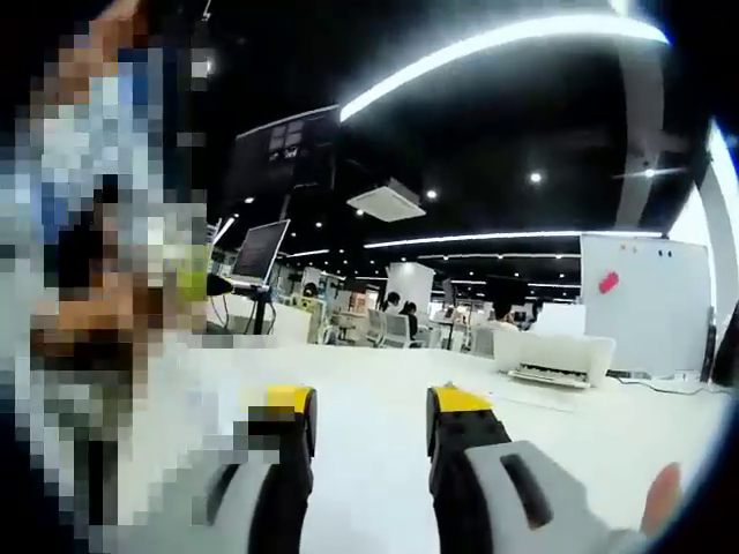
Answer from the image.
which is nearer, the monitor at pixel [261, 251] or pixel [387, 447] pixel [387, 447]
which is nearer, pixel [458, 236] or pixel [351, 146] pixel [351, 146]
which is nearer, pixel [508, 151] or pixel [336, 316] pixel [508, 151]
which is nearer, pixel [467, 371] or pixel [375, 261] pixel [467, 371]
